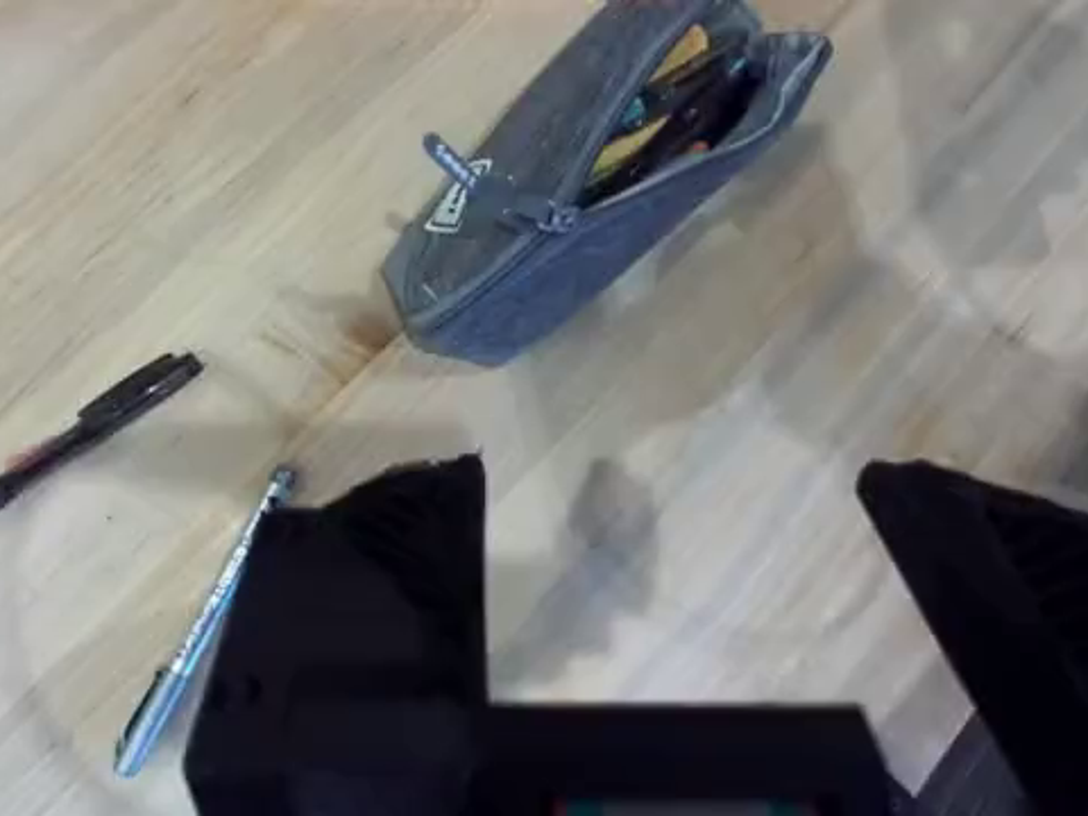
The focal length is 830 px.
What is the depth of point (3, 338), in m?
0.35
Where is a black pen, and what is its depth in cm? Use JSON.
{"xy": [168, 372], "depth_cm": 36.1}
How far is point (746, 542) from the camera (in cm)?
42.4
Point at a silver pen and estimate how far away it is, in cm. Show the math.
Location: (173, 676)
Opposite edges: (118, 773), (293, 471)
Apparent size = sqrt((293 - 118)^2 + (773 - 471)^2) = 349 px
Actual size: about 14.4 cm
Distance = focal length * actual size / apparent size = 830 * 14.4 / 349 = 34.2 cm
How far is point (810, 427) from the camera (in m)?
0.44
